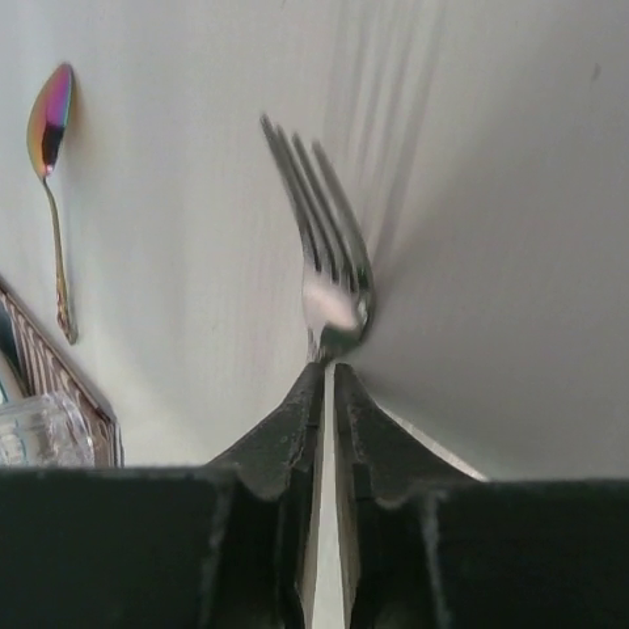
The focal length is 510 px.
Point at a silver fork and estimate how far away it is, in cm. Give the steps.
Location: (337, 288)
Edges: (307, 151), (347, 350)
Size in pixels = √((347 − 307)² + (350 − 151)²) = 203 px
True size ≈ 5.6 cm
Distance = focal length × true size ÷ size in pixels = 510 × 5.6 ÷ 203 = 14.1 cm
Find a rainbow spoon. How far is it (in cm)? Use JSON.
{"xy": [51, 108], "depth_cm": 23.2}
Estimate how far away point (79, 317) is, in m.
0.30
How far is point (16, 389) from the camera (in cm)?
40.0
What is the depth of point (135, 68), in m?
0.19
